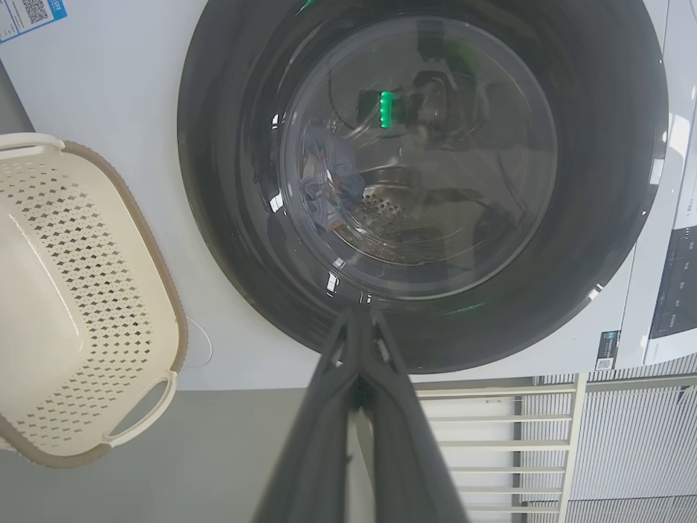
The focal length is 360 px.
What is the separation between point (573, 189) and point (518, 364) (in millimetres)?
234

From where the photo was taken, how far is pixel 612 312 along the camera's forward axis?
0.39m

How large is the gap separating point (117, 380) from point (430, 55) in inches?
19.72

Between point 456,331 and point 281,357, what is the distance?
250mm

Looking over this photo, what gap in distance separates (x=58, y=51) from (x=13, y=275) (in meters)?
0.25

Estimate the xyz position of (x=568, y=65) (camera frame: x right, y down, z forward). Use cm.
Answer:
(18.9, -16.9, 28.3)

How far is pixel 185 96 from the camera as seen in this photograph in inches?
13.19

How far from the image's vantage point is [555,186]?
1.102 ft

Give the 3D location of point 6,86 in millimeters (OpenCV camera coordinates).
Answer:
(-396, -203, 405)

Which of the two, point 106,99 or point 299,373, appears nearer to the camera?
point 106,99

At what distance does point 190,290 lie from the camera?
1.575 ft

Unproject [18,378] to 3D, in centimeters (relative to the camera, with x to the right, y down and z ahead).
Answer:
(-36.6, 13.0, 39.8)

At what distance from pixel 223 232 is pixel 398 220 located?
0.636ft

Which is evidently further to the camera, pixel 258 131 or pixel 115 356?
pixel 115 356

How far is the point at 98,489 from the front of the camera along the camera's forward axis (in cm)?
46.4

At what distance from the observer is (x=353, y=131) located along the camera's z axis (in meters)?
0.38

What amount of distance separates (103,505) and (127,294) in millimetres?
279

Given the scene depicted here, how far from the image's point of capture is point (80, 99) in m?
0.39

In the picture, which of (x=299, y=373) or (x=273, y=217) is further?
(x=299, y=373)

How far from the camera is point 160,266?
0.45m

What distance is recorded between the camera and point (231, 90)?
1.077 ft
